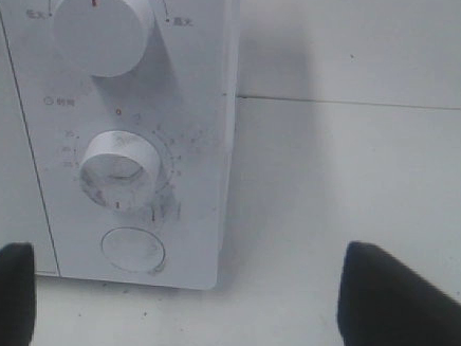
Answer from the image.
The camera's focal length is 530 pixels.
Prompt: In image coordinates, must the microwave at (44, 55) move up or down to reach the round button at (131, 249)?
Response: down

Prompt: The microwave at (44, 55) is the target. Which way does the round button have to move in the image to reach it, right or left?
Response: left

